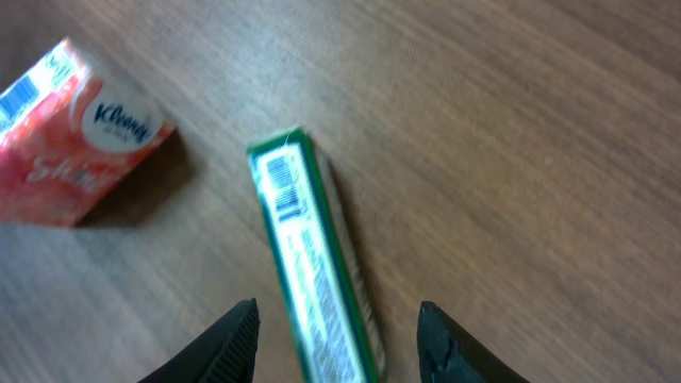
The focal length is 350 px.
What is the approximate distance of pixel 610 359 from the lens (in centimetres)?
12.8

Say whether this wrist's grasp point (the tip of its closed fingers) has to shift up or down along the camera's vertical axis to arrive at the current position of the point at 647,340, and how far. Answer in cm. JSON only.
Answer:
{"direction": "down", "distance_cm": 2.1}

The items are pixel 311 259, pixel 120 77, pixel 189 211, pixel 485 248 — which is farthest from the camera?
pixel 120 77

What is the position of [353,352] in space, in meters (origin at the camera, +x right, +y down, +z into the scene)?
(0.006, 0.054, 0.114)

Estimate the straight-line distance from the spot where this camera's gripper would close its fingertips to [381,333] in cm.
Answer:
5.4

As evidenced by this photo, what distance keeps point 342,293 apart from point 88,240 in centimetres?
13.3

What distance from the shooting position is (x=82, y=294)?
16.2 cm

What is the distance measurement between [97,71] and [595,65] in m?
0.20

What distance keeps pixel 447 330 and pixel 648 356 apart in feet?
0.36

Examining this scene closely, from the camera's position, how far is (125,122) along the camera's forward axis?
0.14 m

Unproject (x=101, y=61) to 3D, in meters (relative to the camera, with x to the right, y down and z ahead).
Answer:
(-0.130, -0.071, 0.188)

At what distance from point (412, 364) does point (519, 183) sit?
0.09 meters

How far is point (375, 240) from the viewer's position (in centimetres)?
14.8

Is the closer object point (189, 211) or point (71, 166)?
point (71, 166)

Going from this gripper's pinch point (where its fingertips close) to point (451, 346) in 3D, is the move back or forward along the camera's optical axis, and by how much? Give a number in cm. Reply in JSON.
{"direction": "back", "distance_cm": 2.7}

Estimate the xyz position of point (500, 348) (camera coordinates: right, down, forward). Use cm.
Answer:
(6.4, 6.1, 13.3)

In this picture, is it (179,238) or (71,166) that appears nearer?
(71,166)

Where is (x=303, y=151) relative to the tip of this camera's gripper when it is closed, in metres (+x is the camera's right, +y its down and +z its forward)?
(-0.012, -0.049, 0.033)

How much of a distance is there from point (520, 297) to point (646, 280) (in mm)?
47

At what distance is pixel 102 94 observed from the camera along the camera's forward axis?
0.13 metres

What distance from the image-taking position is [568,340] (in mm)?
131

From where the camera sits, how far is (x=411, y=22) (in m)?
0.17

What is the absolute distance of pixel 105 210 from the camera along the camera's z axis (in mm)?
169

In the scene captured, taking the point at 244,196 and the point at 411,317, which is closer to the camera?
the point at 411,317

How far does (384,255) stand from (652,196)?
0.359 ft

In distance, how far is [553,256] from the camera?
13.7 cm

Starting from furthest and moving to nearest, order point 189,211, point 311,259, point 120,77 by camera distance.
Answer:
point 120,77 > point 189,211 > point 311,259
